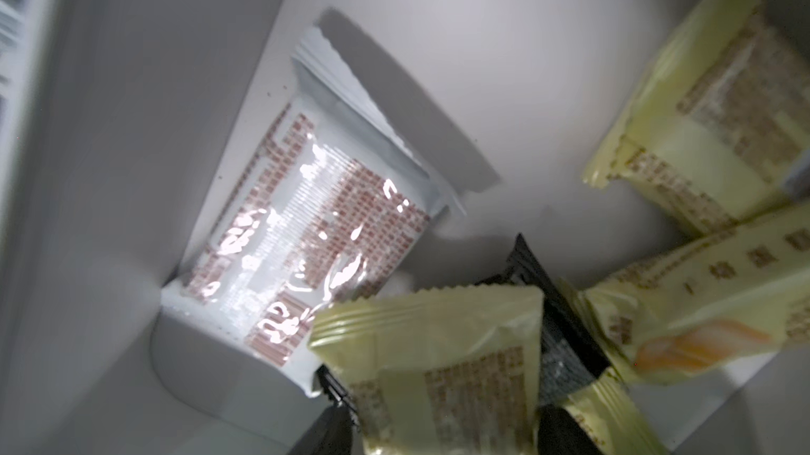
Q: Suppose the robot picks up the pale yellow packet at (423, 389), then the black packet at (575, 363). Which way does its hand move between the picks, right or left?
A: right
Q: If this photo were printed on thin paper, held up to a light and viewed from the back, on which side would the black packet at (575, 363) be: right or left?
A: left
